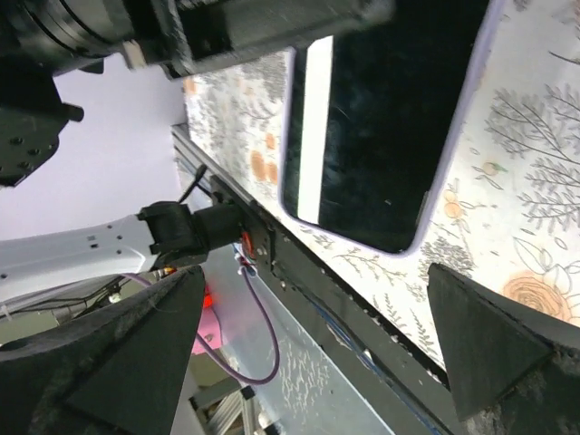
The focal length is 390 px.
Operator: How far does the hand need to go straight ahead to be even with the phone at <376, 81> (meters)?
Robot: approximately 0.058 meters
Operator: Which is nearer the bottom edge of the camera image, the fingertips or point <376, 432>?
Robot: point <376, 432>
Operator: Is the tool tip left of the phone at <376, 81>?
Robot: yes
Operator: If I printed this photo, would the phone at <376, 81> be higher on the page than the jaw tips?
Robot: yes
